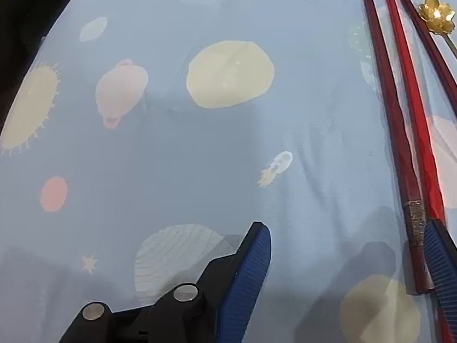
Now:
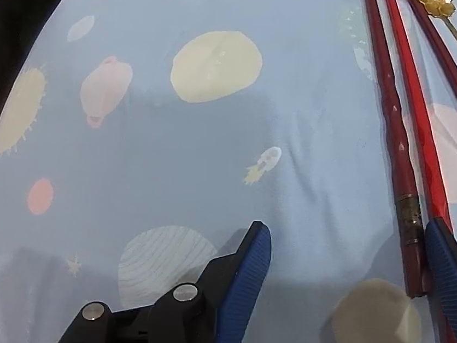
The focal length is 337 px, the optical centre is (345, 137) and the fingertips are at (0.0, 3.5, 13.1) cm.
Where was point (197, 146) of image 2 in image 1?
[213, 150]
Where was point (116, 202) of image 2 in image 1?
[132, 201]
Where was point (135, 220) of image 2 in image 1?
[152, 219]
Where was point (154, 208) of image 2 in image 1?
[171, 207]
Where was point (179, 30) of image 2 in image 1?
[194, 37]
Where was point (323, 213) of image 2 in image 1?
[332, 216]
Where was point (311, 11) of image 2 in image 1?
[320, 25]
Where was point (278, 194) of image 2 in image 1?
[288, 196]
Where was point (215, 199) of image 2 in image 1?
[229, 200]
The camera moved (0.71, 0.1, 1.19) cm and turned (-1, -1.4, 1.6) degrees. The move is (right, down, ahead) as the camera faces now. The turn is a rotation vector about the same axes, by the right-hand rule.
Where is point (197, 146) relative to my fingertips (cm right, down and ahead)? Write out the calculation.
In image 1: (213, 150)
Lens distortion: too large to triangulate
Estimated depth ≈ 13.6 cm
Right of the camera ≈ -6.4 cm
Down from the camera ≈ 0.4 cm
From the fingertips = (right, down, depth) − fingertips = (-6.4, 0.4, 13.6) − (0.0, 3.5, 13.1) = (-6.4, -3.1, 0.5) cm
Would closing now pinch that exact spot? no
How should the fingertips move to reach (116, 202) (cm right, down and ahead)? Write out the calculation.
In image 1: (132, 201)
Lens distortion: too large to triangulate
Estimated depth ≈ 12.0 cm
Right of the camera ≈ -10.0 cm
Down from the camera ≈ 2.8 cm
From the fingertips = (right, down, depth) − fingertips = (-10.0, 2.8, 12.0) − (0.0, 3.5, 13.1) = (-10.0, -0.7, -1.1) cm
Would closing now pinch that exact spot? no
